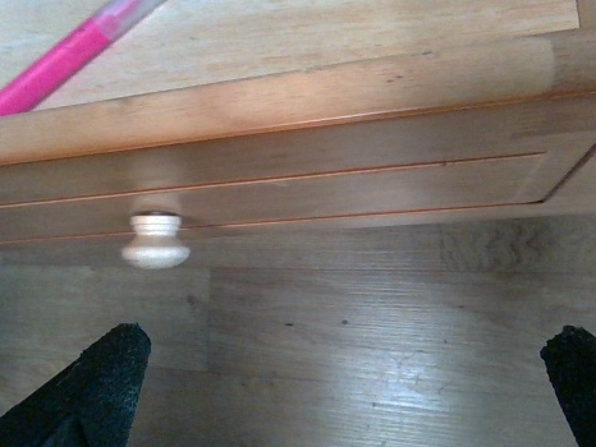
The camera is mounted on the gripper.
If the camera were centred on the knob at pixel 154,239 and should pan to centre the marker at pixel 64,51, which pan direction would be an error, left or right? Right.
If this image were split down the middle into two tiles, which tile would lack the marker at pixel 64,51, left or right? Right.
